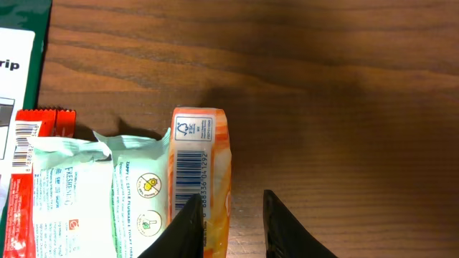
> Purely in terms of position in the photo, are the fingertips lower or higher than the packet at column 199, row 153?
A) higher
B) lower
B
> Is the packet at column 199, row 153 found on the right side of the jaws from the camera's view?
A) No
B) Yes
A
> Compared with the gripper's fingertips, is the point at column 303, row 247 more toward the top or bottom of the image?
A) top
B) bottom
B
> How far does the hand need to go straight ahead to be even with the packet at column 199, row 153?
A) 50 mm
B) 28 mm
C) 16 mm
C
